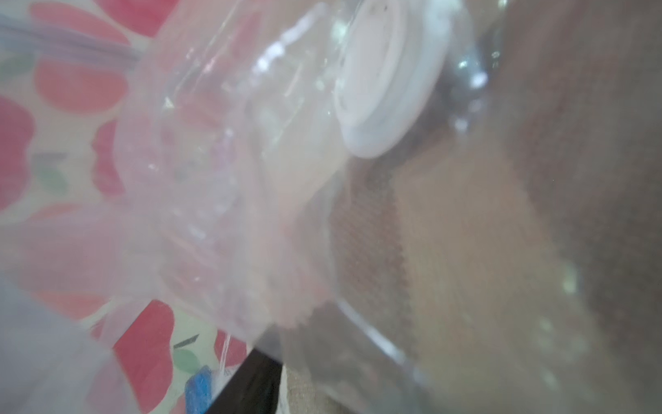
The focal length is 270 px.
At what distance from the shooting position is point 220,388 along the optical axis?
0.42 metres

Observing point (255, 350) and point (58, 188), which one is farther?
point (58, 188)

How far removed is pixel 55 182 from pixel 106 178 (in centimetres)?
6.8

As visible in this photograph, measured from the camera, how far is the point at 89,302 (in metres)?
0.51

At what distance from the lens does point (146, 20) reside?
48.0 centimetres

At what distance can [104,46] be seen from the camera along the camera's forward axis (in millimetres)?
519

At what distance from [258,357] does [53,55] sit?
2.289 ft

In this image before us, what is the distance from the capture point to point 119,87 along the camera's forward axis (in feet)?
1.83

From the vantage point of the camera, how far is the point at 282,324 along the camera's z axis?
102mm

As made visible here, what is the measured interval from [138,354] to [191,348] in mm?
87

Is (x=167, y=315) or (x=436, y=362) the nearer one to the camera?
(x=436, y=362)

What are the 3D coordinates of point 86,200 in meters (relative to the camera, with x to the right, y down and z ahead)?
(-0.442, -0.013, 0.517)

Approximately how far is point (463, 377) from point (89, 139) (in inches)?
26.87

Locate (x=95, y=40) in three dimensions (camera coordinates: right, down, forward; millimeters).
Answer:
(-432, -287, 505)

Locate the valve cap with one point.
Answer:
(379, 69)

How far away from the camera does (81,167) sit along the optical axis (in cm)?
51.7

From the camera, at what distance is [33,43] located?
0.47 meters
